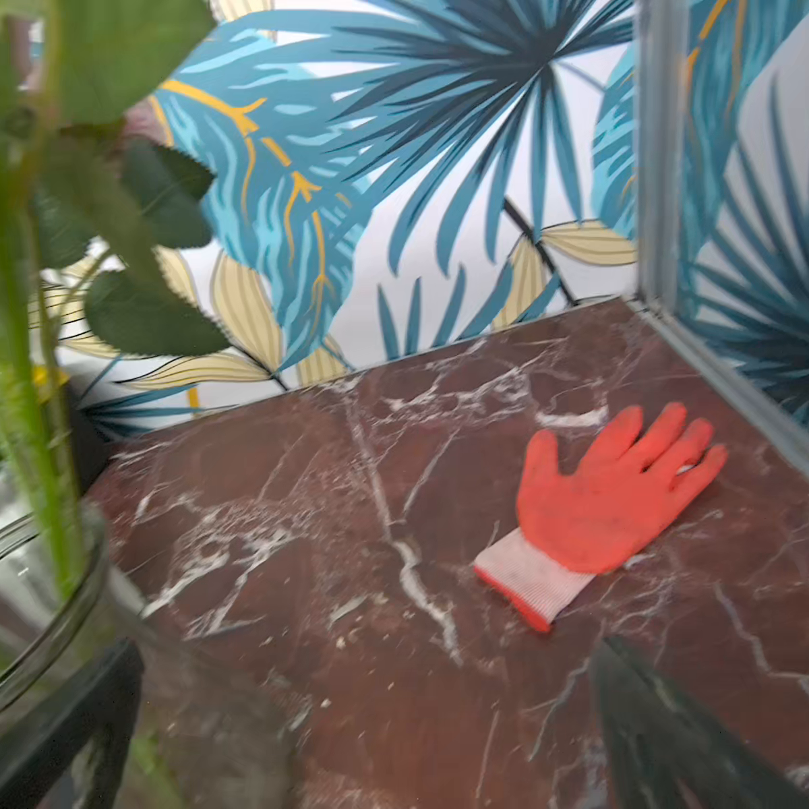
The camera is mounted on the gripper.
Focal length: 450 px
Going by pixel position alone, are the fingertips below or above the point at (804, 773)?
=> above
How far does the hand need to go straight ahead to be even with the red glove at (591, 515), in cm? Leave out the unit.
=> 22.0
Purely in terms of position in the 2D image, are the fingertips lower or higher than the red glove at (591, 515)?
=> lower
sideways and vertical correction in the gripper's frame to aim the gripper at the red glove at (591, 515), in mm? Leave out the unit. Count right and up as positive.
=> [+178, -148]
